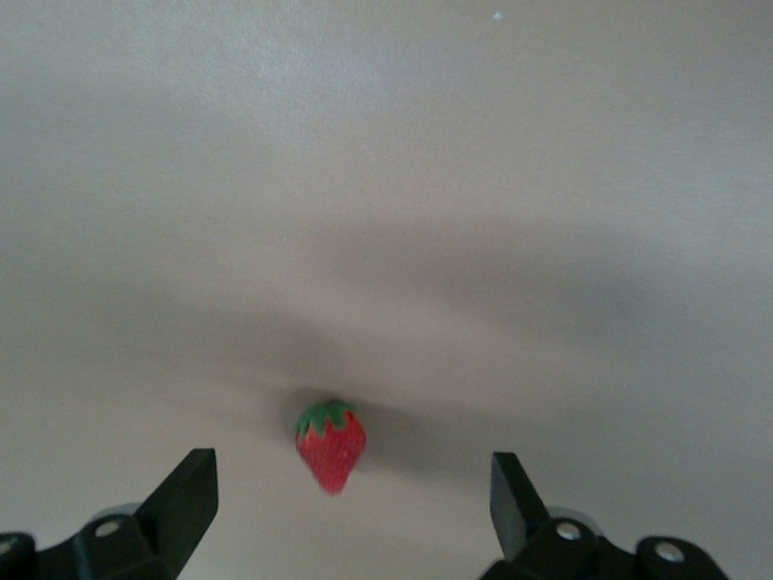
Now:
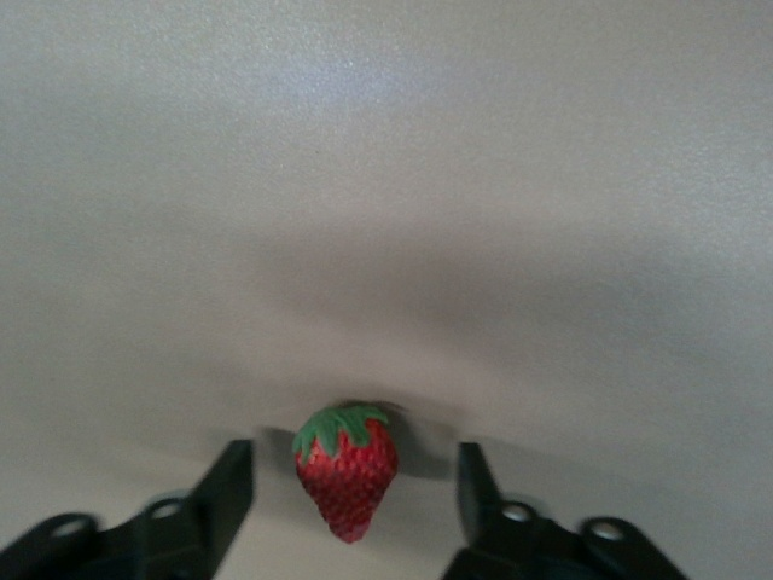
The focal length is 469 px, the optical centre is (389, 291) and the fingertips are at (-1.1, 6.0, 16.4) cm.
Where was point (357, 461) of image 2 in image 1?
[338, 440]
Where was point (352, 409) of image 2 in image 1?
[335, 403]
